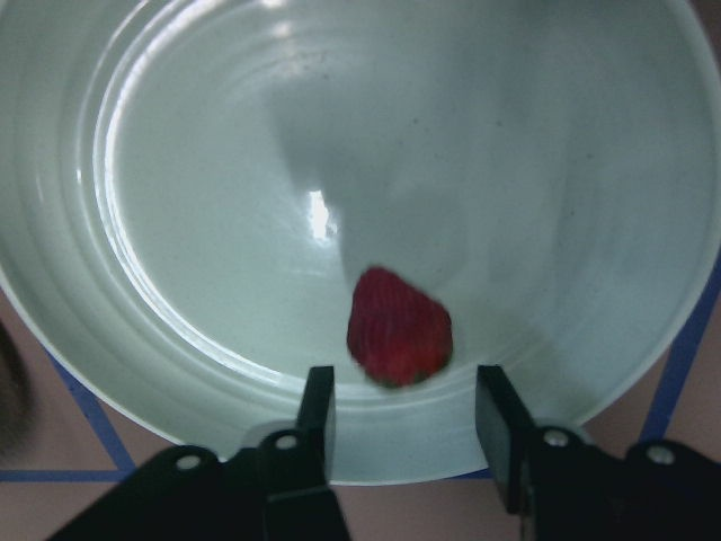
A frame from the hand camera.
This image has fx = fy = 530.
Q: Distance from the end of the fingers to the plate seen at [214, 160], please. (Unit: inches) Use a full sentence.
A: The plate seen at [214, 160] sits 3.5 inches from the gripper's fingertips.
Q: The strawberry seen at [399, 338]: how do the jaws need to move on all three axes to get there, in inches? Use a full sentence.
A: To touch the strawberry seen at [399, 338], the robot must shift its gripper 0.1 inches to the left, 0.8 inches up and 0.1 inches back.
